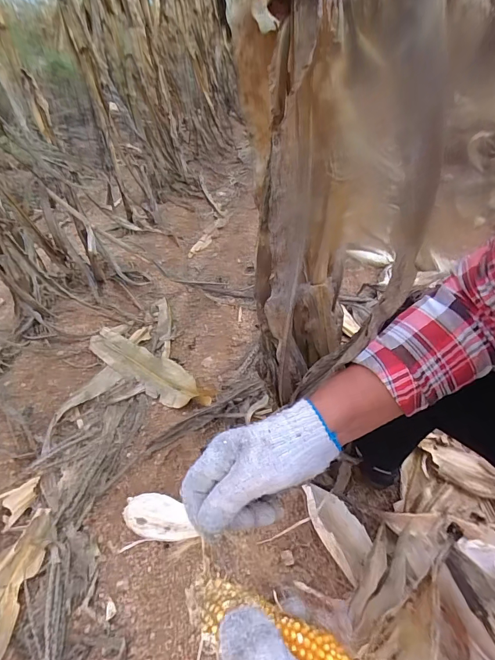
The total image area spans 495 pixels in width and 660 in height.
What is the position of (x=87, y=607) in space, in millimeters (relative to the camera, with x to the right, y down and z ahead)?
(-266, 461, 612)

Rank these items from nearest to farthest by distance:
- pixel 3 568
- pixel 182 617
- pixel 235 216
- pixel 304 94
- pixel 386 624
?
1. pixel 304 94
2. pixel 386 624
3. pixel 182 617
4. pixel 3 568
5. pixel 235 216

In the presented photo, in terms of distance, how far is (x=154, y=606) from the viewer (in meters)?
0.584

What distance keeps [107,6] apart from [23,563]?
1.811 meters

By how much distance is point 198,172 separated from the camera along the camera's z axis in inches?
86.71

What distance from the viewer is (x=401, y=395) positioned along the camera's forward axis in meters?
0.325

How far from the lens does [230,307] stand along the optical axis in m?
1.132

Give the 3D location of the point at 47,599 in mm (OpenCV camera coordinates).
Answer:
(-345, 466, 636)

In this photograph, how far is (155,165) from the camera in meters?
1.686

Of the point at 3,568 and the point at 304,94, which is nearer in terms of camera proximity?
the point at 304,94

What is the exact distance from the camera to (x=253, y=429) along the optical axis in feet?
1.013

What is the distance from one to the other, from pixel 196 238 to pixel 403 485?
131.0 cm

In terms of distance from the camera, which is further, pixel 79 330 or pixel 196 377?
pixel 79 330

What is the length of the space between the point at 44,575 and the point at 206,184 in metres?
1.973

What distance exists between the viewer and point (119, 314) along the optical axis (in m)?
1.211

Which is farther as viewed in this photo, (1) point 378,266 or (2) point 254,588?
(1) point 378,266

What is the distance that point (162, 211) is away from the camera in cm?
172.6

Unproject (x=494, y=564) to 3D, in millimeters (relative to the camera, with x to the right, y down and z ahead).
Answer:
(385, 366, 574)

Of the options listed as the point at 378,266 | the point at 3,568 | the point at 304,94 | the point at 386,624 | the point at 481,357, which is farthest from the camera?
the point at 378,266

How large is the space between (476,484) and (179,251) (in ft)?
4.267

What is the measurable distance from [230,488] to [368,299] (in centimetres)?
94.5

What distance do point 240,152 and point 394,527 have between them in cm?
257.9

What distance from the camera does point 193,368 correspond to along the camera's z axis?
99.1cm
